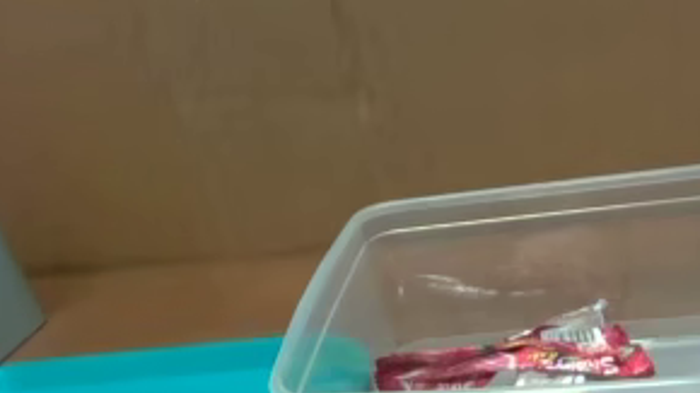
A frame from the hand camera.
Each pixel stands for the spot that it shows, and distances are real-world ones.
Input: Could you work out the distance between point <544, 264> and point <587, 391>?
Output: 7.1 inches
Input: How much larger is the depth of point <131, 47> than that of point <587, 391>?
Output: 15.6 inches
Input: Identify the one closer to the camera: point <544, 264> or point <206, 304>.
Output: point <544, 264>
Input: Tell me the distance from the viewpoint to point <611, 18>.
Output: 21.2 inches
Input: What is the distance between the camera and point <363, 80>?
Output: 23.7 inches
